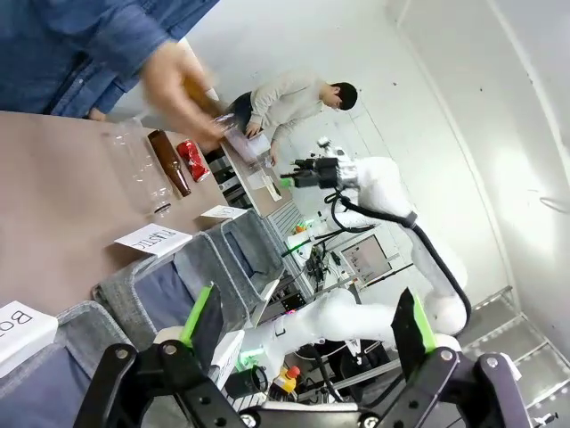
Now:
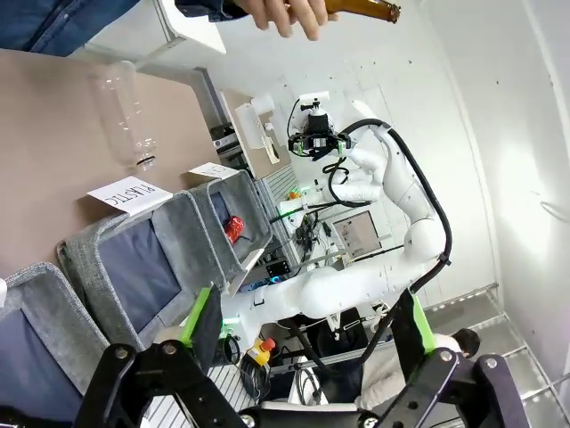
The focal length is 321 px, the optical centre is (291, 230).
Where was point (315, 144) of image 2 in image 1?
[314, 178]
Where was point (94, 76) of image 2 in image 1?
[106, 133]
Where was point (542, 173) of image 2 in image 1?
[537, 170]
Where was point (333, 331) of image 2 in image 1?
[355, 355]
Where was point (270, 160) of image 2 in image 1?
[272, 198]
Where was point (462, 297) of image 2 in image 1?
[478, 305]
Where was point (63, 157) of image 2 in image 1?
[88, 210]
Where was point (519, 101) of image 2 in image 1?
[504, 104]
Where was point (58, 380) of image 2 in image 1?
hidden
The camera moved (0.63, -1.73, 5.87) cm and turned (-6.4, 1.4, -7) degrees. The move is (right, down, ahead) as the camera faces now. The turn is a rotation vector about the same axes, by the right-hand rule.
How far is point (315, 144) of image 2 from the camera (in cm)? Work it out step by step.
In image 1: (314, 178)
Lens distortion: small
Corrected for the turn = (314, 178) rotated by (6.4, -1.4, 7) degrees = (315, 143)
Shift in y = 143 − 144 = -1 px, too small to triangulate
Depth by eye ≈ 79.2 cm
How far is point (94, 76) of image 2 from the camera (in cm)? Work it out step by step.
In image 1: (106, 133)
Lens distortion: too large to triangulate
Depth by eye ≈ 55.4 cm
